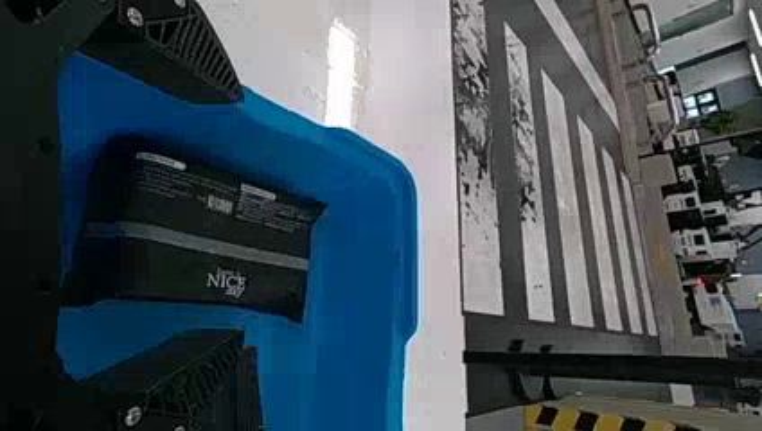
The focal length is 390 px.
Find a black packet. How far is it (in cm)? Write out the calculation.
Pixel: (194, 234)
Opposite edges: (85, 216), (308, 261)
Apparent size = sqrt((308 - 85)^2 + (261 - 216)^2) = 227 px
Real size: about 12.8 cm
Distance from the camera = focal length * real size / apparent size = 390 * 12.8 / 227 = 22.0 cm
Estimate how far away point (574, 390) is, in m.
2.501
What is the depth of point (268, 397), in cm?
24.8
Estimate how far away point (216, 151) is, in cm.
23.1
